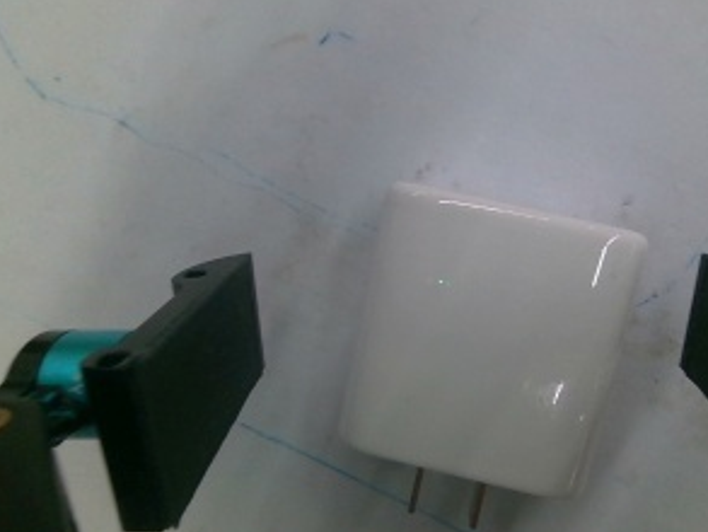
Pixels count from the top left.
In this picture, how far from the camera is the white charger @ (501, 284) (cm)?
9.2 centimeters or so.

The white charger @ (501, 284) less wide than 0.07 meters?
yes

